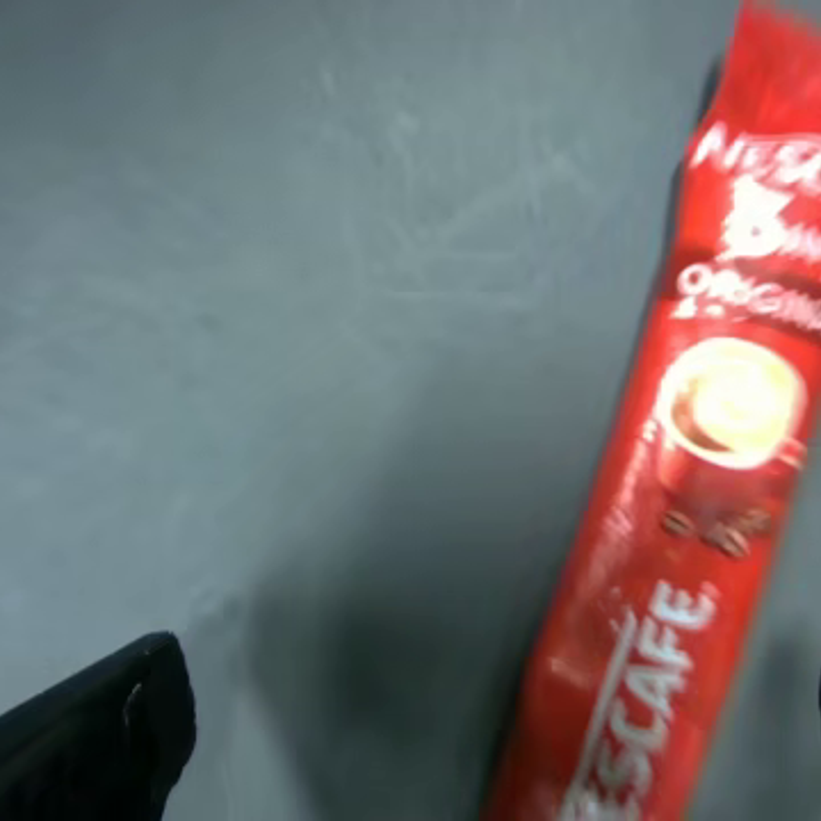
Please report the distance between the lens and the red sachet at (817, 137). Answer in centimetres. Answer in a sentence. The distance from the camera to the red sachet is 9.6 cm.
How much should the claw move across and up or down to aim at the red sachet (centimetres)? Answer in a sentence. Centering the claw on the red sachet means moving it 4.0 cm right and 6.2 cm up.
